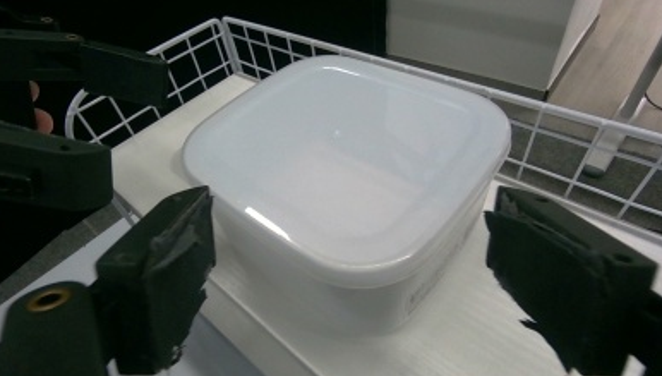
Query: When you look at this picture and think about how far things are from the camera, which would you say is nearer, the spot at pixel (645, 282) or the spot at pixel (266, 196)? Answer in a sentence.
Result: Pretty sure it's the spot at pixel (645, 282).
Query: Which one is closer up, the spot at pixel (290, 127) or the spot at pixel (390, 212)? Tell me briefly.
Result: Closer: the spot at pixel (390, 212)
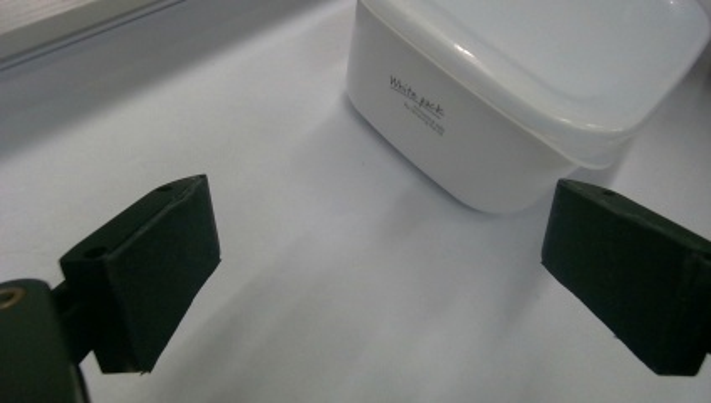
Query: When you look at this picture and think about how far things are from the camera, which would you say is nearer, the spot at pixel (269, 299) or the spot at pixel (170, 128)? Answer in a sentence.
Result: Pretty sure it's the spot at pixel (269, 299).
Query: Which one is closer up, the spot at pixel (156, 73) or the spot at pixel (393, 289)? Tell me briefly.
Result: Closer: the spot at pixel (393, 289)
